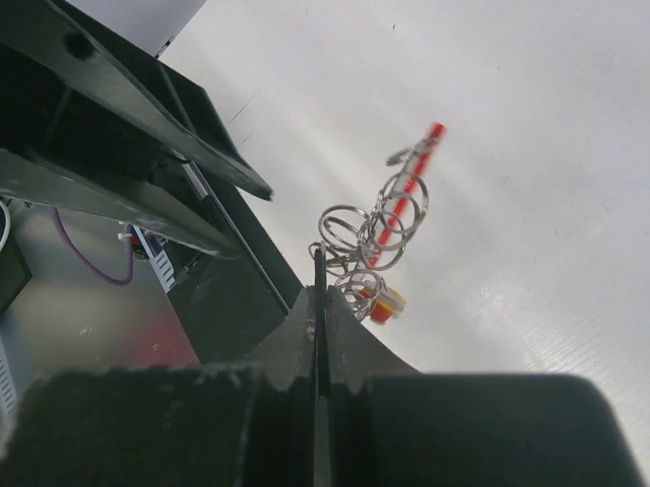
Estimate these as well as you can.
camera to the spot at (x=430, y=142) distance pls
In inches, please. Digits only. 16.4
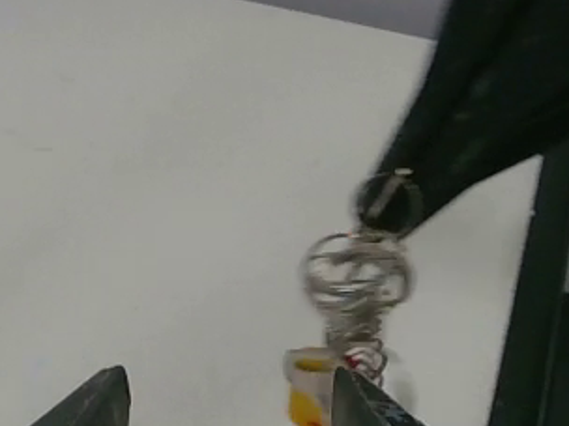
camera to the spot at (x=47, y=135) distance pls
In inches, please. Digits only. 25.7
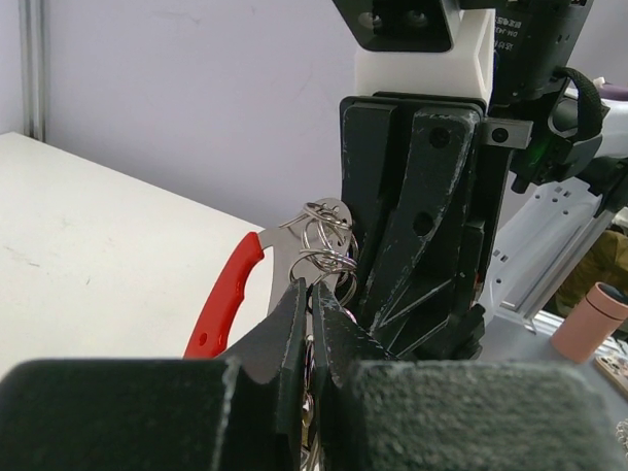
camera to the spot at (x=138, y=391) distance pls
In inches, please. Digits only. 1.3
